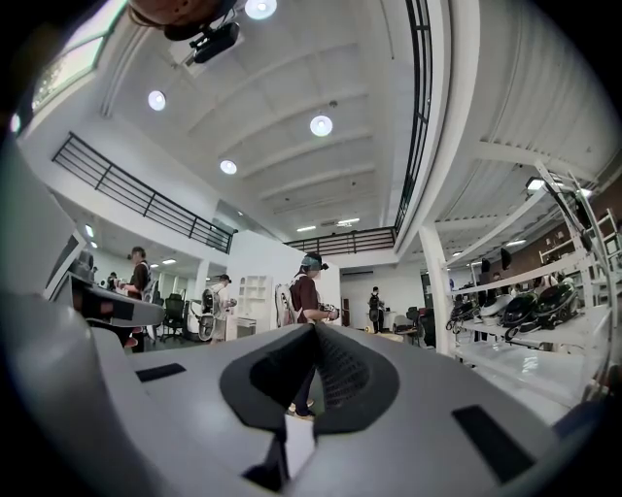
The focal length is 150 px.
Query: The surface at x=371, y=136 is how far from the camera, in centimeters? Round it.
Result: 485 centimeters
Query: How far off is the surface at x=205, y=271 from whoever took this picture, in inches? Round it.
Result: 188 inches
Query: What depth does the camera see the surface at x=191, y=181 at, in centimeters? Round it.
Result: 467 centimeters
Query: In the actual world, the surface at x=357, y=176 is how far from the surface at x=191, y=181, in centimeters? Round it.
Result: 747 centimeters
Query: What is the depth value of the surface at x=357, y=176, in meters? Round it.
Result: 6.75 meters
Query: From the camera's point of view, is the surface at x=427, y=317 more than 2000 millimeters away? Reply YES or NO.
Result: YES
